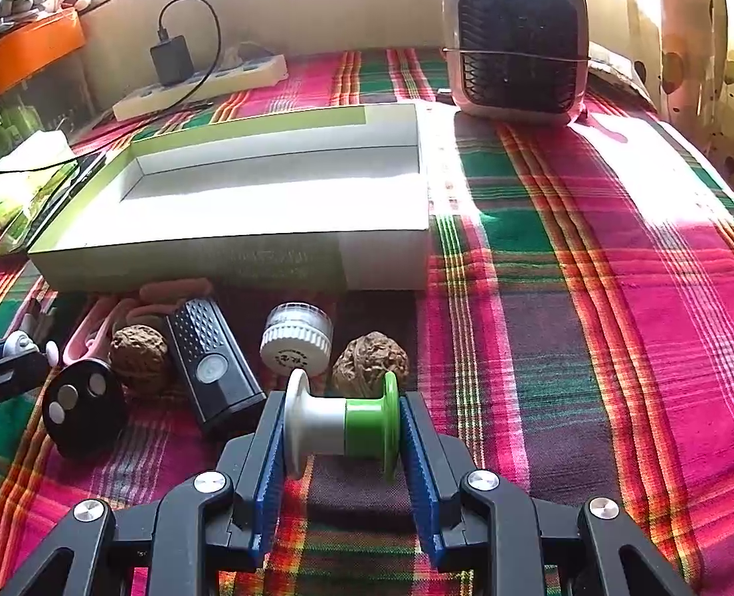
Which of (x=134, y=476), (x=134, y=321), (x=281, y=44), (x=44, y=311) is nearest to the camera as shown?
(x=134, y=476)

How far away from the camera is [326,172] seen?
268 millimetres

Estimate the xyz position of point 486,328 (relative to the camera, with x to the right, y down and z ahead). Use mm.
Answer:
(52, 13, 172)

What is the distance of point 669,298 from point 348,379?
170mm

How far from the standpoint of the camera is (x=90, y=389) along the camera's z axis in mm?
144

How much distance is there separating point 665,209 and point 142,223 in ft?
1.206

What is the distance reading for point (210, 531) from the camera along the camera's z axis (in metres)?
0.064

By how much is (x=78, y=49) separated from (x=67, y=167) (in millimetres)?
312

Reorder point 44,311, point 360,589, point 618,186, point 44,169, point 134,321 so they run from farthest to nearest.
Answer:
point 44,169
point 618,186
point 44,311
point 134,321
point 360,589

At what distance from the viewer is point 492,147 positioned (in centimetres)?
28.3

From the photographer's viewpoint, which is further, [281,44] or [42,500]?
[281,44]

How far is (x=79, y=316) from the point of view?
7.98 inches

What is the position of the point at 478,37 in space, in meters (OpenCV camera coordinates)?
(0.090, -0.201, 0.262)

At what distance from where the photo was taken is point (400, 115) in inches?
10.48

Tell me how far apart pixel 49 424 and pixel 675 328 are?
0.972ft

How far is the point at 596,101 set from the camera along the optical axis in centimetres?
35.8

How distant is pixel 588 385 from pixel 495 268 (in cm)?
7.4

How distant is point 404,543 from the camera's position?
11.5 cm

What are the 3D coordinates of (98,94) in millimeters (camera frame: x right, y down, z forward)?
(-473, -369, 547)

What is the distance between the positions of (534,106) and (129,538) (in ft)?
1.167

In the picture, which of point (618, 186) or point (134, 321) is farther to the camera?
point (618, 186)

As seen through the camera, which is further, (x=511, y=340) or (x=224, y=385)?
(x=511, y=340)

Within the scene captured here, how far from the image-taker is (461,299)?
0.184m
